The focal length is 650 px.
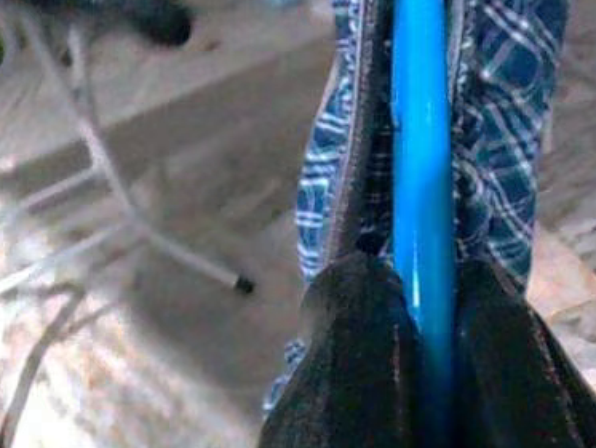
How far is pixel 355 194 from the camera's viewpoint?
111 mm

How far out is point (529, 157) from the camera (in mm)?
126

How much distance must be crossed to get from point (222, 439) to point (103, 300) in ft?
1.326

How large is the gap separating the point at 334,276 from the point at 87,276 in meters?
1.263

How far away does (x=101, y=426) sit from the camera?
99.3 cm

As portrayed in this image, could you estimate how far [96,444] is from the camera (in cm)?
97.1

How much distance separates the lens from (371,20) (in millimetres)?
112

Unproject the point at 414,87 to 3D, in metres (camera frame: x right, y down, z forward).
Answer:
(0.018, -0.020, 0.097)

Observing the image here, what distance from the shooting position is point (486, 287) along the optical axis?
0.079 m

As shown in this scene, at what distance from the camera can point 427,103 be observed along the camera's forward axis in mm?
95

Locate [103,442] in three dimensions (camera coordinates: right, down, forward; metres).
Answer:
(-0.286, 0.323, 0.972)

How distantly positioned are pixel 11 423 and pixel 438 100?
1.086 meters

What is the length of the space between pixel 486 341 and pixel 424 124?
0.123ft

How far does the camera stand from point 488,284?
80 mm

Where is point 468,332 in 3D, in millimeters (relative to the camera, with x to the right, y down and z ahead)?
(19, 12, 71)

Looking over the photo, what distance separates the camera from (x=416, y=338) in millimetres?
72

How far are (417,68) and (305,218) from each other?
4.4 cm
